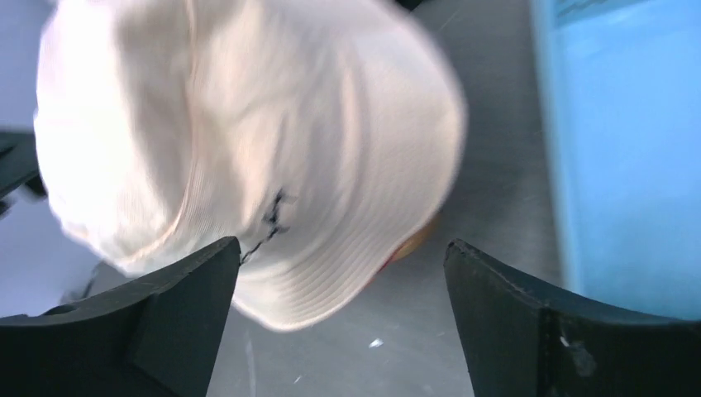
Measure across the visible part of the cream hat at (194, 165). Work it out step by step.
Physical size ~ 21.1 cm
Edges: (40, 165), (458, 165)
Apparent size = 458 - 40 = 418 px
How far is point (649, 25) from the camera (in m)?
0.302
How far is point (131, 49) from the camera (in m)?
0.131
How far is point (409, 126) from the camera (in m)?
0.192
